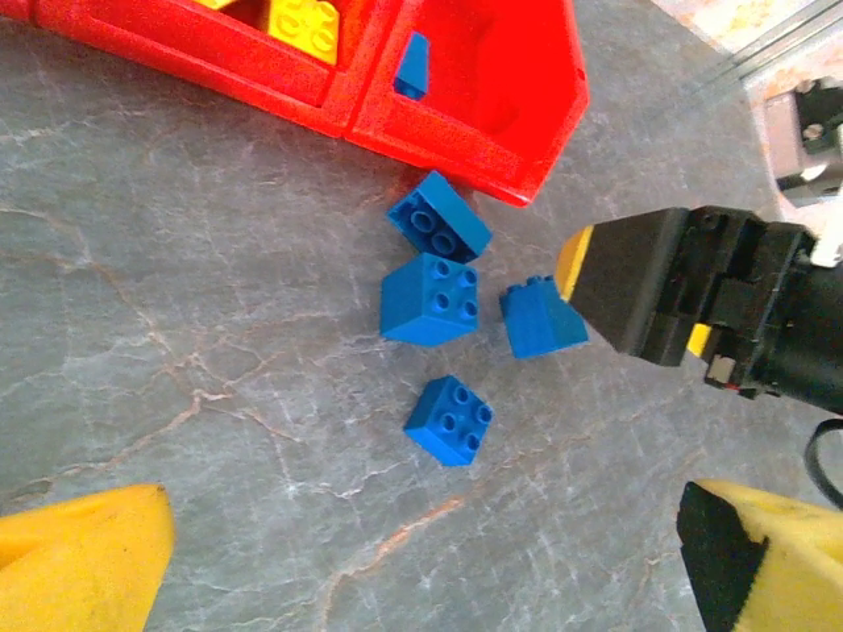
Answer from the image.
Query: what's the side-to-side gap from the fingers to the blue plastic brick seen at <449, 421>
Result: right by 1.3cm
Query: distance from fingertips to the yellow plastic lego brick seen at <306, 25>?
Result: 22.0cm
Query: Along the gripper's pointing direction, how far is the fingertip plane from the blue plastic brick seen at <449, 421>?
Result: 12.8cm
